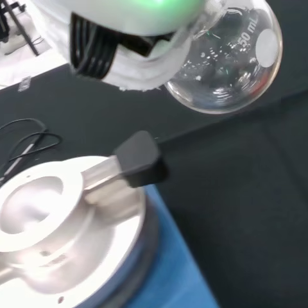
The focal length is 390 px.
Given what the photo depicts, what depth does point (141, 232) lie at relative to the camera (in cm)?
25.9

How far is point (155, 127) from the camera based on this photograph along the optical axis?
19.40 inches

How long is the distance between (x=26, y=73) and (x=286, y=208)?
2408 millimetres

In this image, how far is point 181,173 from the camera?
0.418m

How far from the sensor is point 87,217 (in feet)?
0.859

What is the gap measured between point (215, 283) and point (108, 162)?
13.2 cm

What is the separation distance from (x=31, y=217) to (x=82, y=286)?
67 millimetres

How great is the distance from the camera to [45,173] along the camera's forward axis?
0.936 ft

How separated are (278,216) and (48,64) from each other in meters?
2.363

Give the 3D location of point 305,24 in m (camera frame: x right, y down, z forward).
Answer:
(0.212, -0.181, 0.550)

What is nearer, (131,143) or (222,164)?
(131,143)

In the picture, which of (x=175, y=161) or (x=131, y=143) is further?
(x=175, y=161)

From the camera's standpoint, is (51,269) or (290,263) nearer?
(51,269)

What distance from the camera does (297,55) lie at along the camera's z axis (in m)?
0.503

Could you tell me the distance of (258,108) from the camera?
453mm

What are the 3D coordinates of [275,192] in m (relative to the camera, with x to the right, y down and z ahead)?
(0.111, 0.036, 0.358)

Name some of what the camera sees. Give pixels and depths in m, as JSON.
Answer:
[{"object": "black knob", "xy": [139, 157], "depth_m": 0.266}]

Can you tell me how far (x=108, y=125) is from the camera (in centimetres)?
53.5
